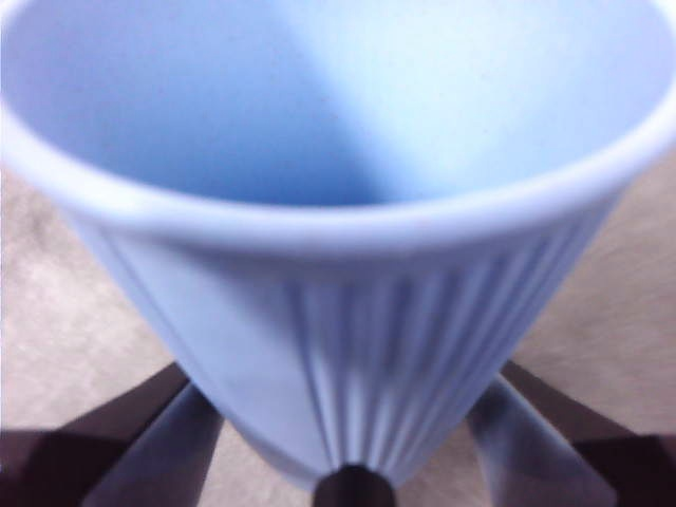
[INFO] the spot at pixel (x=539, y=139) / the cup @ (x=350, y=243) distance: 2 inches
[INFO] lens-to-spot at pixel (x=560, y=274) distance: 3 inches
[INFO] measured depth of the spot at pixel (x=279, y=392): 3 inches
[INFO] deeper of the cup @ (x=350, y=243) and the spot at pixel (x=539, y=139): the spot at pixel (x=539, y=139)
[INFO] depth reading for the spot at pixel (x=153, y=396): 4 inches
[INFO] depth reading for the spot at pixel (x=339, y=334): 3 inches
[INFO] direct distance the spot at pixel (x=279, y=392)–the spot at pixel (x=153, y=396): 1 inch
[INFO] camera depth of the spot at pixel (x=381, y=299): 3 inches
